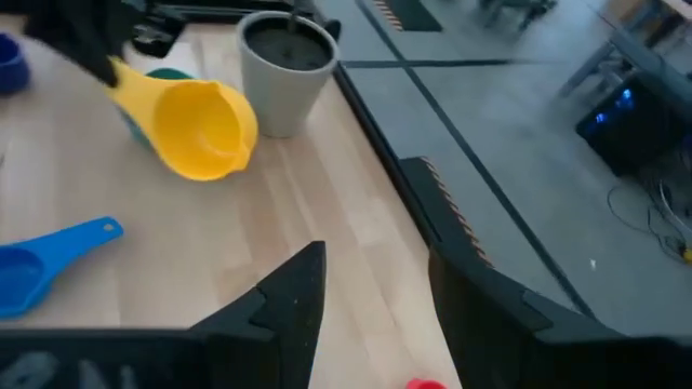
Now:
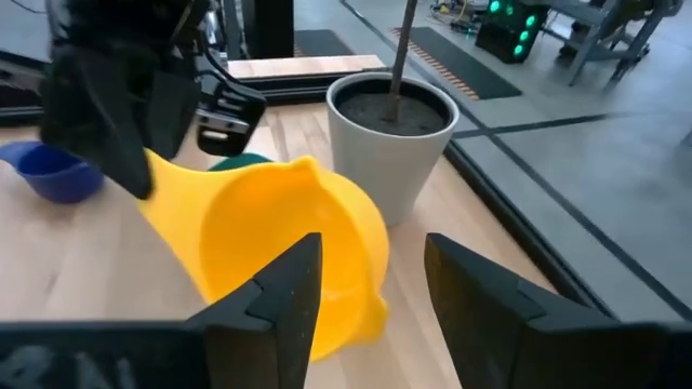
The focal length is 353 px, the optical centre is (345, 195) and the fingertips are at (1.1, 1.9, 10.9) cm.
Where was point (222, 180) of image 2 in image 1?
[162, 87]
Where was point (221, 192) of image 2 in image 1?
[162, 95]
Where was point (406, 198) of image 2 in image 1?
[297, 117]
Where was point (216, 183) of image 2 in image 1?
[158, 87]
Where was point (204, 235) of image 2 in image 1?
[157, 125]
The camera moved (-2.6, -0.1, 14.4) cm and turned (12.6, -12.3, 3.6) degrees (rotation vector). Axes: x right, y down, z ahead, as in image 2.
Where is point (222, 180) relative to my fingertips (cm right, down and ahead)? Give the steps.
Same point in image 1: (162, 87)
Lens distortion: small
Corrected for the turn = (162, 87) rotated by (-12.6, 12.3, -3.6) degrees = (251, 181)
Disparity in x = 251 - 222 = 29 px
Pixels from centre = 251 - 345 = -94 px
Depth = (focal length * move right - pixels from centre * move ahead) / disparity = (353 * (-2.6) - (-94) * 14.4) / 29 = (-917.8 - (-1353.6)) / 29 = 435.8 / 29 = 15.0 cm
Right of the camera = (x - centre x) * depth / focal length = (222 - 345) * 15.0 / 353 = -5.2 cm
Down from the camera = (y - centre y) * depth / focal length = (180 - 195) * 15.0 / 353 = -0.6 cm
Offset = (right, down, depth) - fingertips = (-5.2, -0.6, 15.0) - (1.1, 1.9, 10.9) = (-6.3, -2.5, 4.1) cm
Is that point where the fingertips would close? no
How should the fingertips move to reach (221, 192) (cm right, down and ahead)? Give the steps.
Same point in image 1: (162, 95)
Lens distortion: small, but the parallax is too slight for a reliable depth
Depth by eye ~ 14.1 cm
Right of the camera = (x - centre x) * depth / focal length = (221 - 345) * 14.1 / 353 = -5.0 cm
Down from the camera = (y - centre y) * depth / focal length = (192 - 195) * 14.1 / 353 = -0.1 cm
Offset = (right, down, depth) - fingertips = (-5.0, -0.1, 14.1) - (1.1, 1.9, 10.9) = (-6.1, -2.0, 3.2) cm
Is that point where the fingertips would close? no
